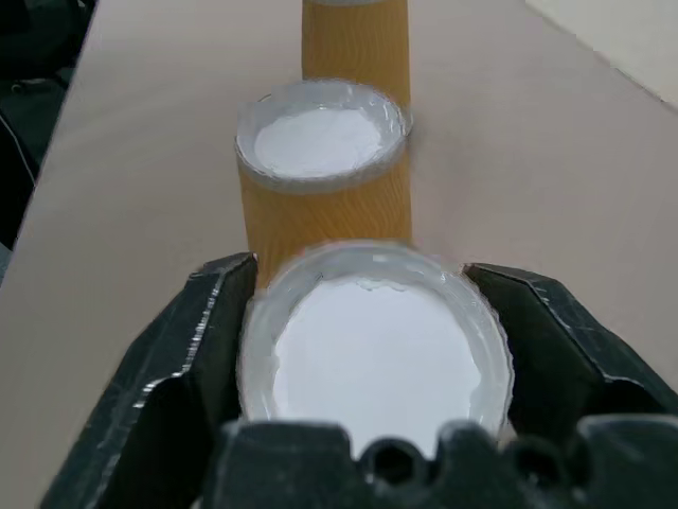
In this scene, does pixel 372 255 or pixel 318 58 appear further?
pixel 318 58

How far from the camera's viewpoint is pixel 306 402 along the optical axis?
71 millimetres

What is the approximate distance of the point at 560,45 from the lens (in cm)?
33.2

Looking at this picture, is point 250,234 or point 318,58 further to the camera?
point 318,58

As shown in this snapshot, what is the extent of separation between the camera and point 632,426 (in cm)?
5.4

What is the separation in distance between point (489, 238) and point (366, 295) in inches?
5.38

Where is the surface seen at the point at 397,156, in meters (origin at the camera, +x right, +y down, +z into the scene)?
(0.019, -0.028, 0.122)

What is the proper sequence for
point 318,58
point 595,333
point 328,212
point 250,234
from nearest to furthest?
point 595,333
point 328,212
point 250,234
point 318,58

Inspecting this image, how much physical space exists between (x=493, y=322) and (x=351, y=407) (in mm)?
30

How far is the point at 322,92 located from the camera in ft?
0.46

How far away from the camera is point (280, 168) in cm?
11.9

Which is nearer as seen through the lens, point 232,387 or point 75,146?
point 232,387

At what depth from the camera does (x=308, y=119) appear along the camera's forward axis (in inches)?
5.33

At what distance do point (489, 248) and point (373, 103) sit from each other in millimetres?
99

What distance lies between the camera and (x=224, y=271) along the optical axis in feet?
0.28

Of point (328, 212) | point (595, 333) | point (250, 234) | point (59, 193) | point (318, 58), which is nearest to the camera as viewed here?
point (595, 333)

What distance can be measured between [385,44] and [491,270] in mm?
156

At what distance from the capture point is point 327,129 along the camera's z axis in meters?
0.13

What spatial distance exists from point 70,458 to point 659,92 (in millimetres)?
364

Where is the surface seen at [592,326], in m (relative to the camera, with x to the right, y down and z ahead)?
(0.043, 0.012, 0.067)

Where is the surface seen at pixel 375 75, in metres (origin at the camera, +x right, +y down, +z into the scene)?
(0.022, -0.091, 0.214)

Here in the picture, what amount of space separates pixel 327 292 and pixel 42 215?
21.5 centimetres

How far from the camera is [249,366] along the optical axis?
7.2 cm
